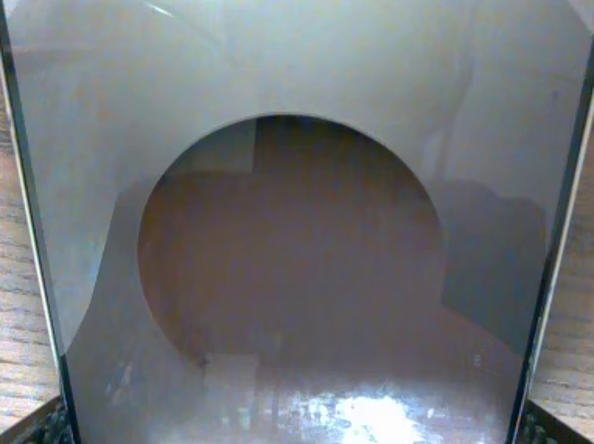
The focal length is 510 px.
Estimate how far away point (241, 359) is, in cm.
8.2
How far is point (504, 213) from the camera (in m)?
0.07
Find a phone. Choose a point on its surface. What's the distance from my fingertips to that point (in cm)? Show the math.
Where the fingertips would meet: pixel (301, 427), depth ≈ 9.5 cm
Phone: pixel (299, 132), depth ≈ 6.9 cm
Ahead = object depth − fingertip depth = 6.9 − 9.5 = -2.6 cm
Right of the fingertips ≈ 0.0 cm
Down from the fingertips ≈ -5.0 cm
Total distance = √(ahead² + right² + down²) = √((-2.6)² + 0.0² + (-5.0)²) = 5.6 cm
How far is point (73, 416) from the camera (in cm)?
8.6
